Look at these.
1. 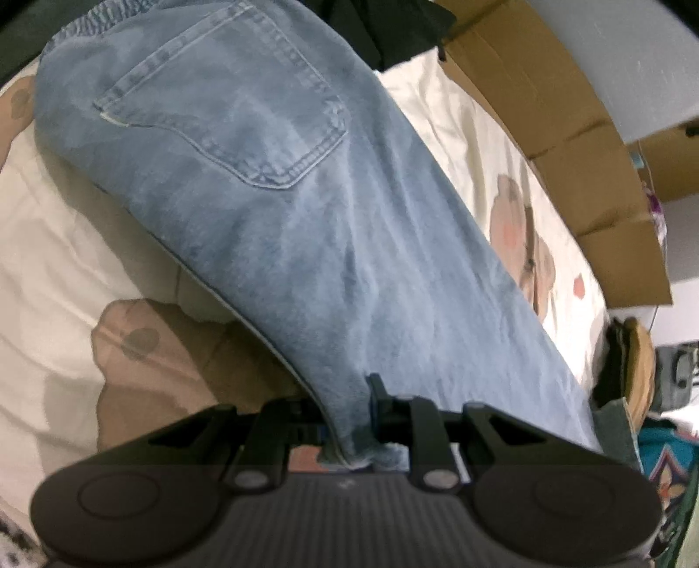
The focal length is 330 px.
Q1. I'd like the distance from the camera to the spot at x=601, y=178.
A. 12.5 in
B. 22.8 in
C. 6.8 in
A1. B. 22.8 in

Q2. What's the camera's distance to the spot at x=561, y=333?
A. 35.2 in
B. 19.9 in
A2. B. 19.9 in

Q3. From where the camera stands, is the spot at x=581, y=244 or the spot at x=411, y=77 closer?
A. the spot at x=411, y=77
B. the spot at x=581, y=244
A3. A. the spot at x=411, y=77

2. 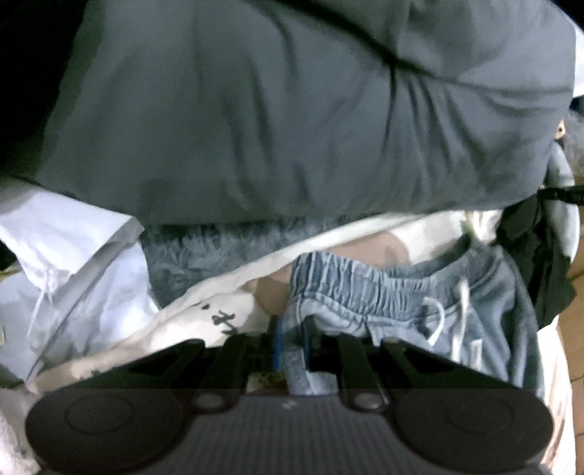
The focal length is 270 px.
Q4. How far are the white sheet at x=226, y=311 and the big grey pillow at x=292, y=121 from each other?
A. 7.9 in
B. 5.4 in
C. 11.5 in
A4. B. 5.4 in

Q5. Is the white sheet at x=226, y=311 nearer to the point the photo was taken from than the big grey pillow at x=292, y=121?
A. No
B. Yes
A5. A. No

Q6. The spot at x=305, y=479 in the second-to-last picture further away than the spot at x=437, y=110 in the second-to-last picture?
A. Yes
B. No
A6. B. No

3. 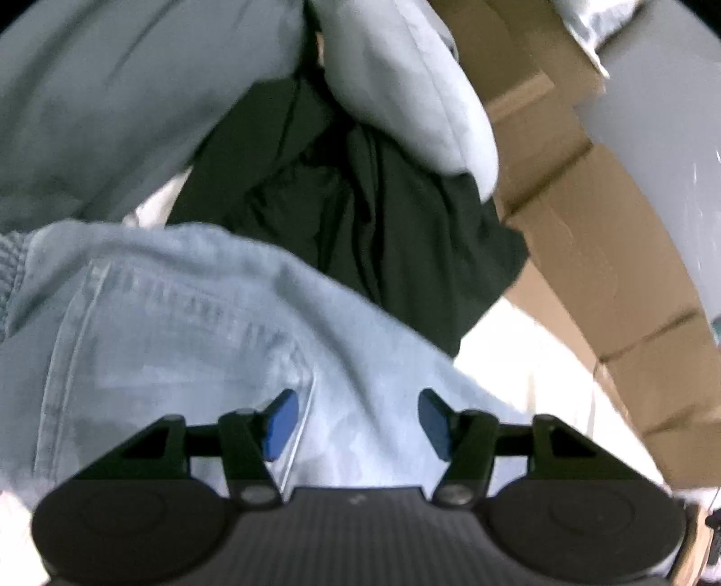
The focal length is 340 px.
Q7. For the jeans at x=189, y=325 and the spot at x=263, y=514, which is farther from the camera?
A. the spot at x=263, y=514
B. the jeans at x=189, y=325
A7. B. the jeans at x=189, y=325

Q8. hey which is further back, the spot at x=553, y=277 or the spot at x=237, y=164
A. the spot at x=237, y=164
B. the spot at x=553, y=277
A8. B. the spot at x=553, y=277

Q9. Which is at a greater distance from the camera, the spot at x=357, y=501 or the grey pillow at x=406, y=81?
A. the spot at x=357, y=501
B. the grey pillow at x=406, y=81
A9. B. the grey pillow at x=406, y=81

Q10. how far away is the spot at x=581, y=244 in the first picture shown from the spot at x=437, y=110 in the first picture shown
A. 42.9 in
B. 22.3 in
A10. B. 22.3 in

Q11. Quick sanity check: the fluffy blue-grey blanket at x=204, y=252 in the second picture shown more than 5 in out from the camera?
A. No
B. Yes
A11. B. Yes

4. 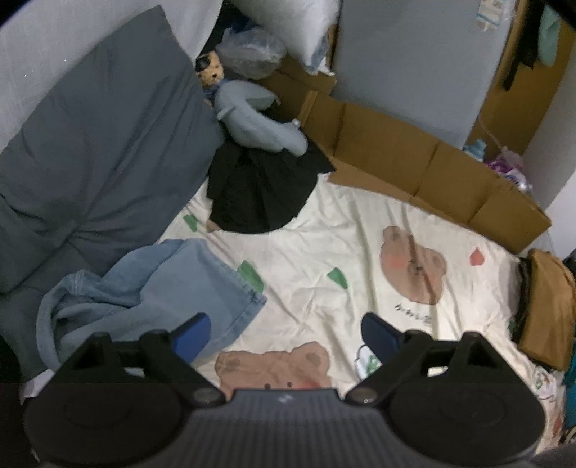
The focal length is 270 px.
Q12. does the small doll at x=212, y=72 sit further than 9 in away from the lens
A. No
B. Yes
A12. B. Yes

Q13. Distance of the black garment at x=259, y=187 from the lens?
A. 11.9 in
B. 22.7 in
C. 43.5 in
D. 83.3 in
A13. B. 22.7 in

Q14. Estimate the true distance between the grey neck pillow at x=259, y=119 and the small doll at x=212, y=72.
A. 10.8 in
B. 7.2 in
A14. B. 7.2 in

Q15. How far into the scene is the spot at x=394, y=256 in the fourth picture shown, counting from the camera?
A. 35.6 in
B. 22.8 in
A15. B. 22.8 in

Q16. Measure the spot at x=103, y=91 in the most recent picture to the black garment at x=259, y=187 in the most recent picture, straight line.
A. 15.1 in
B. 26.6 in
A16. A. 15.1 in

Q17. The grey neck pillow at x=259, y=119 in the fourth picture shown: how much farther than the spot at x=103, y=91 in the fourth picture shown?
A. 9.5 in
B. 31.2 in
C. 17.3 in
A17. A. 9.5 in

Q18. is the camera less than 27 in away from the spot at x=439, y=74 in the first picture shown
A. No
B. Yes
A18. B. Yes

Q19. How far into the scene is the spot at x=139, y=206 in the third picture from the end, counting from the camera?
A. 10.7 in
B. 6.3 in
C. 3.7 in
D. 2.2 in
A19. B. 6.3 in

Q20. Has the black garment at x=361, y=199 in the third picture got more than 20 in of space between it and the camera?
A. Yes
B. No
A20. B. No

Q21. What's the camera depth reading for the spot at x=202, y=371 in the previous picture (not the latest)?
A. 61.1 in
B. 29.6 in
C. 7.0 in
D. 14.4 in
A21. C. 7.0 in

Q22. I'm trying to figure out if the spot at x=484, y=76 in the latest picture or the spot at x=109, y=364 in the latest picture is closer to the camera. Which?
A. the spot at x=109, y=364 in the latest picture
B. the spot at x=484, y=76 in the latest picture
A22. A. the spot at x=109, y=364 in the latest picture

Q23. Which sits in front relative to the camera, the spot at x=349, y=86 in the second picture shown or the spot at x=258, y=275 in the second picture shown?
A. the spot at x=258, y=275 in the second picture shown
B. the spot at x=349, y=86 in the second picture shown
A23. B. the spot at x=349, y=86 in the second picture shown

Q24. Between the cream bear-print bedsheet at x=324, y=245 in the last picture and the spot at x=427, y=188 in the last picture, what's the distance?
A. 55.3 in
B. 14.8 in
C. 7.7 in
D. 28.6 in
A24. B. 14.8 in

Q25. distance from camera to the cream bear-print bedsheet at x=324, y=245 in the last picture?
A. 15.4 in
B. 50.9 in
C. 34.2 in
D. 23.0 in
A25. D. 23.0 in

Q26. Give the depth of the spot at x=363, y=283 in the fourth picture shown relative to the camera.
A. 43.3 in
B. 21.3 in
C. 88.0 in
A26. B. 21.3 in

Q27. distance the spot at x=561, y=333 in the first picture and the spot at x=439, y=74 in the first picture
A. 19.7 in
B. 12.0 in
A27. A. 19.7 in

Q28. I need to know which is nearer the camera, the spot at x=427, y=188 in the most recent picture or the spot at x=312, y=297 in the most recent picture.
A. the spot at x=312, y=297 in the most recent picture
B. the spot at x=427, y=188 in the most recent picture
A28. A. the spot at x=312, y=297 in the most recent picture

